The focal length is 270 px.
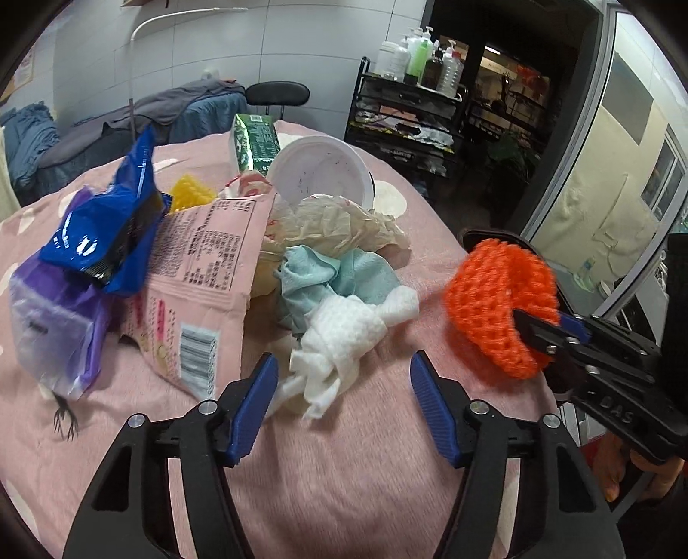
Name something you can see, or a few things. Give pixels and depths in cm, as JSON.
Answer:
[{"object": "white tissue wad", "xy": [344, 339], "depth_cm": 12.0}, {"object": "pink spotted table", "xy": [344, 481], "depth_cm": 9.4}, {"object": "teal tissue", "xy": [336, 275], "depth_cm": 15.8}, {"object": "pink snack bag", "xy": [202, 275], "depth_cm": 10.7}]

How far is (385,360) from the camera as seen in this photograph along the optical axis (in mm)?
145

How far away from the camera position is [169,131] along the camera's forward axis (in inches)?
24.19

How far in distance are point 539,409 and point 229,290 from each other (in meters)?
0.198

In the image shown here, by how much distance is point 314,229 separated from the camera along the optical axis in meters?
0.171

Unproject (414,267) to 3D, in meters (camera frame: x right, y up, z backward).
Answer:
(0.051, 0.016, -0.190)

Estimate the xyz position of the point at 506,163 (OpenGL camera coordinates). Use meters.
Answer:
(1.327, 1.036, -1.704)

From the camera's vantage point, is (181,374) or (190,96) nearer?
(181,374)

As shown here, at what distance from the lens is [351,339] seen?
0.121 metres

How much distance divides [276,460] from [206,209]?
0.127 m

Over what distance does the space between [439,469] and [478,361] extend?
75 millimetres

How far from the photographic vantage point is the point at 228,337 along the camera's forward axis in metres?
0.106

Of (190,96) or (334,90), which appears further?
(334,90)

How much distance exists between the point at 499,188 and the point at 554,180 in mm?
842

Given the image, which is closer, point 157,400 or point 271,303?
point 157,400

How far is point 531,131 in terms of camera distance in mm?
2824

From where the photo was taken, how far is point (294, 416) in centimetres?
11.9

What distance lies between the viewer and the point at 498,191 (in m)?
1.928
